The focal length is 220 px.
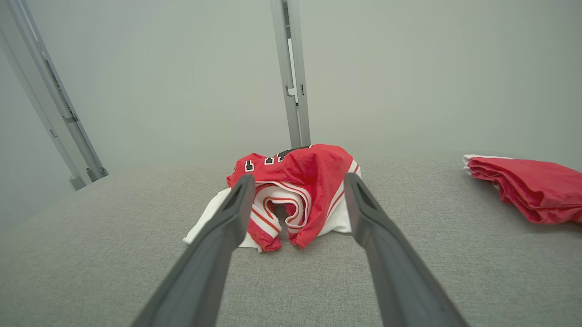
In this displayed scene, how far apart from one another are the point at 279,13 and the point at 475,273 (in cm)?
77.2

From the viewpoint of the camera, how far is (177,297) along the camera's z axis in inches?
2.17

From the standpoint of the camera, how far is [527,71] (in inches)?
24.15

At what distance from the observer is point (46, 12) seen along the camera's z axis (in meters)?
0.800

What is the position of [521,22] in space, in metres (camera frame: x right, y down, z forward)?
(0.634, -0.386, 0.568)

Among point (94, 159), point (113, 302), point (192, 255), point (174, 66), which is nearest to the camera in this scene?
point (192, 255)

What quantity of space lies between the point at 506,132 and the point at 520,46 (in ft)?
0.854

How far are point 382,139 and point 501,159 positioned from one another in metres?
0.456

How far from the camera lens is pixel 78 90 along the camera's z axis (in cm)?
93.7

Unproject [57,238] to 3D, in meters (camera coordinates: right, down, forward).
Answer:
(-0.404, 0.131, 0.370)

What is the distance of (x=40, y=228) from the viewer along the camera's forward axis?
0.412 metres

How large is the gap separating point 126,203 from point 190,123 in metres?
0.545

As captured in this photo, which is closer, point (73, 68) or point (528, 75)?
point (528, 75)

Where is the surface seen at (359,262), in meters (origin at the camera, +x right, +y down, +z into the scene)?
(0.078, 0.112, 0.250)

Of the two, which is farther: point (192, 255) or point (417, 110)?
point (417, 110)

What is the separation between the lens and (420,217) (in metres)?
0.298

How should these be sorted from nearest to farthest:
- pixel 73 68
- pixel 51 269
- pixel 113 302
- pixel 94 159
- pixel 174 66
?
pixel 113 302
pixel 51 269
pixel 174 66
pixel 73 68
pixel 94 159

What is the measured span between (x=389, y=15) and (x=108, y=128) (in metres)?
1.213

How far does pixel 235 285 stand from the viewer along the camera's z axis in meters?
0.247

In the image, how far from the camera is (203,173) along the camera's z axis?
1.691 ft

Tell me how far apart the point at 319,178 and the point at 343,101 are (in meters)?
0.545

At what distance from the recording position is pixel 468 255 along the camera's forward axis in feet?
0.787

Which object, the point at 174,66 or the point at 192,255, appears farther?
the point at 174,66
